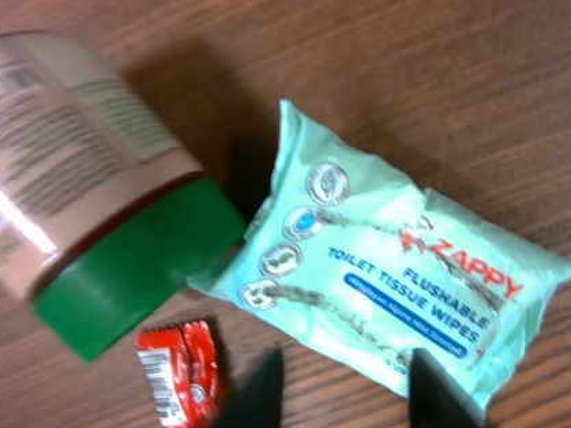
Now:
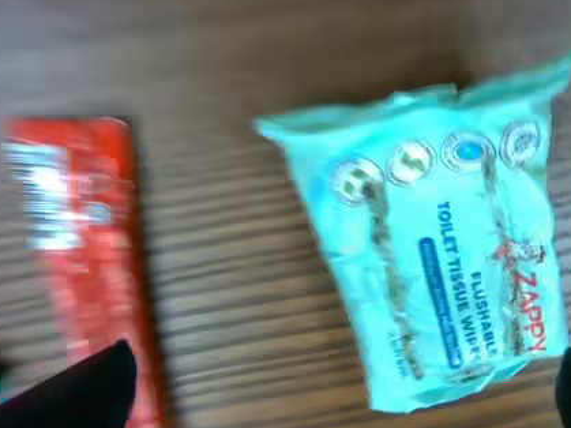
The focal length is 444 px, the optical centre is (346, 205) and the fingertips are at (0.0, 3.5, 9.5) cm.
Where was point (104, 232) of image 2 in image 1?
[201, 408]
